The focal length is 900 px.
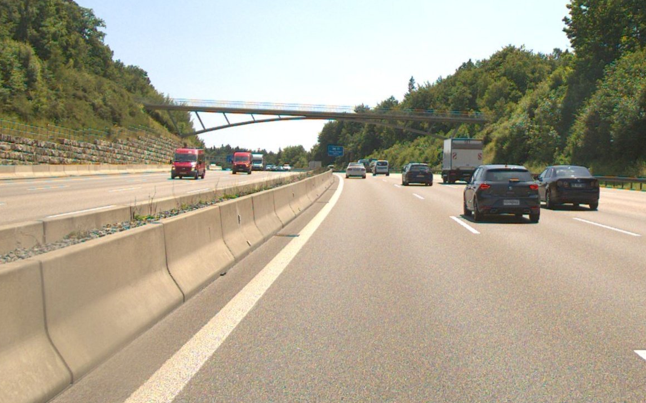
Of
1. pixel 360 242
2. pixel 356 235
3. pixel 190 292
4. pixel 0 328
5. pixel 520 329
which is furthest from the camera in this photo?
pixel 356 235

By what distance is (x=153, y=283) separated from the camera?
351 inches

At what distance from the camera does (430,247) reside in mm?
15966

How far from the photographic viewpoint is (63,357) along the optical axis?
6177mm

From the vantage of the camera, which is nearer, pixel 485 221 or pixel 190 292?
pixel 190 292

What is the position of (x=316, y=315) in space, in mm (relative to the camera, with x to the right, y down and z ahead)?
(-64, 1083, 9029)

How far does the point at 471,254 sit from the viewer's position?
14.8 m

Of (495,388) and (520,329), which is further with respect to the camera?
(520,329)

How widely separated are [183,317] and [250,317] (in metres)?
0.64

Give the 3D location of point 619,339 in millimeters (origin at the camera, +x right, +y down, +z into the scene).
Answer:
(2588, 1154, 7718)

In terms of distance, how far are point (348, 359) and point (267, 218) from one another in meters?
11.2

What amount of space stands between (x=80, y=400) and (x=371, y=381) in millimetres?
1939

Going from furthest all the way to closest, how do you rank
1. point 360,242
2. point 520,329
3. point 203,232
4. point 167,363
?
point 360,242 > point 203,232 > point 520,329 > point 167,363

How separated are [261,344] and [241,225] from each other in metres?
7.39

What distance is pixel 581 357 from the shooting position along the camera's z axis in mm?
7077

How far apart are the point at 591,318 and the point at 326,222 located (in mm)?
13523

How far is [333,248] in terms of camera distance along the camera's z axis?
15.8m

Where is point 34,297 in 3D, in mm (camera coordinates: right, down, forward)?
(-1845, 585, 5985)

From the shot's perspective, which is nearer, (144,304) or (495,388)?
(495,388)

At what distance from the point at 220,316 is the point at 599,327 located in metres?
3.63

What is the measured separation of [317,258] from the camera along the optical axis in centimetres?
1412

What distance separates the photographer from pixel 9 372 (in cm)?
543

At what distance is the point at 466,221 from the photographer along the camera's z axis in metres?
23.0
